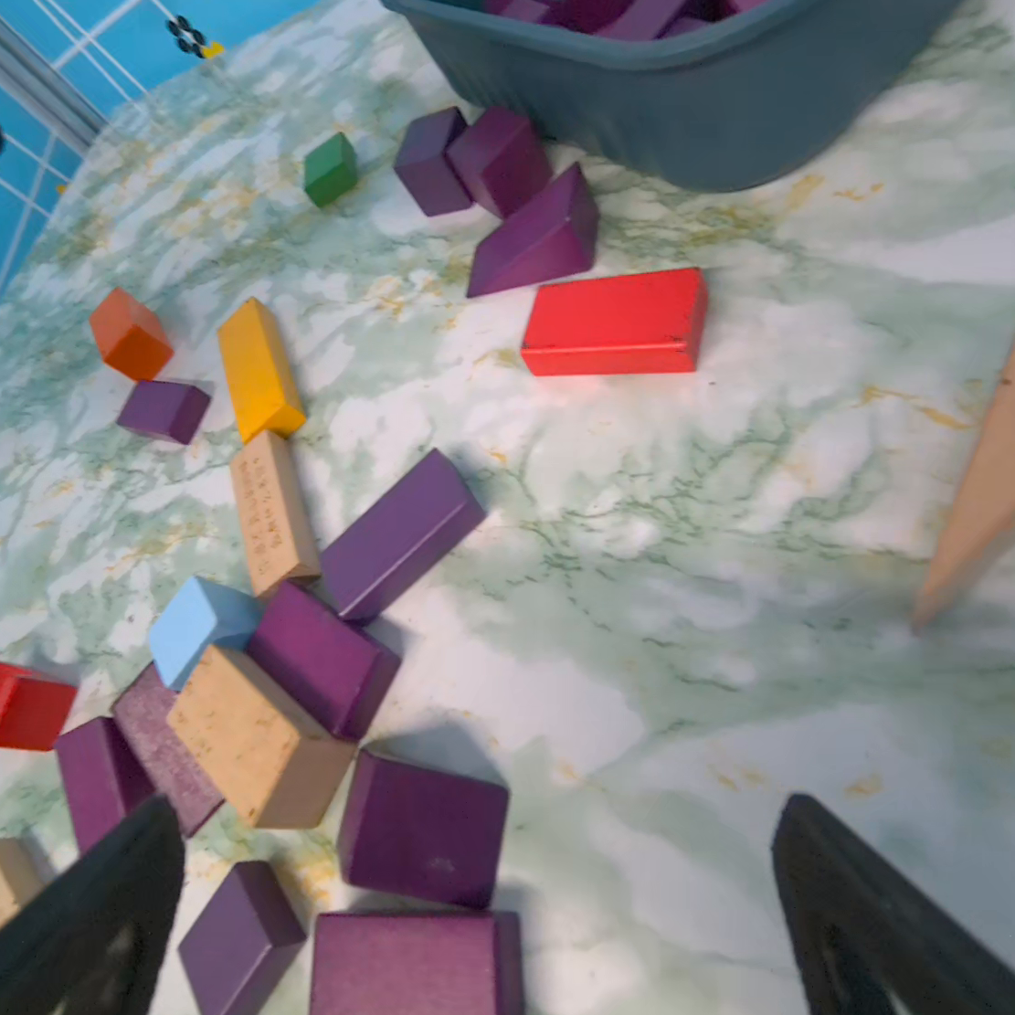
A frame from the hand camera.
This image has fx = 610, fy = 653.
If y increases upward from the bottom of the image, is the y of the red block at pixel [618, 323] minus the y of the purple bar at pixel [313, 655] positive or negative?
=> positive
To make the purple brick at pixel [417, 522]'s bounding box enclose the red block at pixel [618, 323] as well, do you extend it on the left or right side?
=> right
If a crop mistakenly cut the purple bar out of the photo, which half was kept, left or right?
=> right
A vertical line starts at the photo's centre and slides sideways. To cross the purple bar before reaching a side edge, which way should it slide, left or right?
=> left
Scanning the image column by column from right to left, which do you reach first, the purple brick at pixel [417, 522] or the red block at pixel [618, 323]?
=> the red block
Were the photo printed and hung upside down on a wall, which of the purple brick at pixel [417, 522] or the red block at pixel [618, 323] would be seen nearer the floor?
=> the red block
